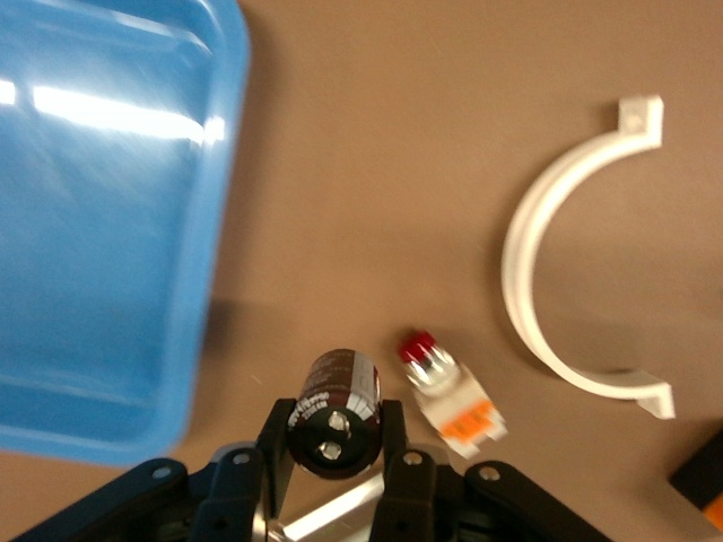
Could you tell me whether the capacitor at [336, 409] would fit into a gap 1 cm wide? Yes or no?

No.

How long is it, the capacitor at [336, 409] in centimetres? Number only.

4.6

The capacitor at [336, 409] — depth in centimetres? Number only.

13.4

